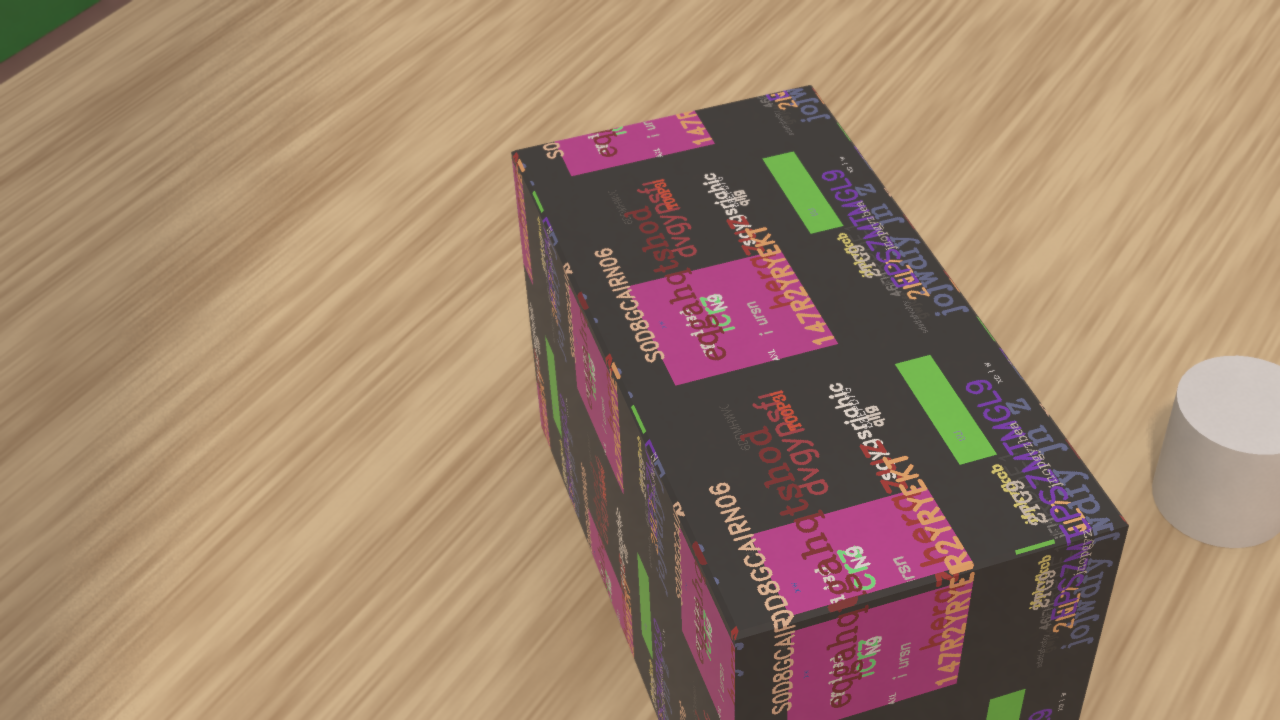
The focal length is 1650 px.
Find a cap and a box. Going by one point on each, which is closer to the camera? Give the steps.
Cap: pixel (1223, 453), depth ≈ 32.2 cm
Box: pixel (799, 433), depth ≈ 25.9 cm
Depths: 25.9 < 32.2
Answer: box
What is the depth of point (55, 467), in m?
0.37
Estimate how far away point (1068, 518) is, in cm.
24.5
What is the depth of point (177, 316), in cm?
40.2
